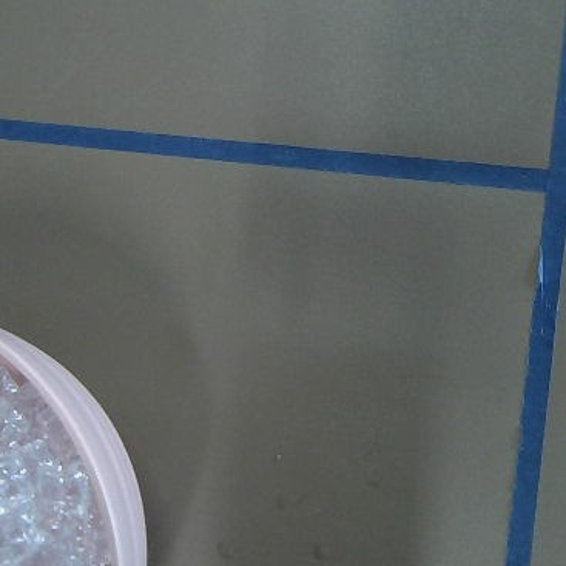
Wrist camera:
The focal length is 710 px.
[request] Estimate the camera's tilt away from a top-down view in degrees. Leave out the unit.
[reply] 11
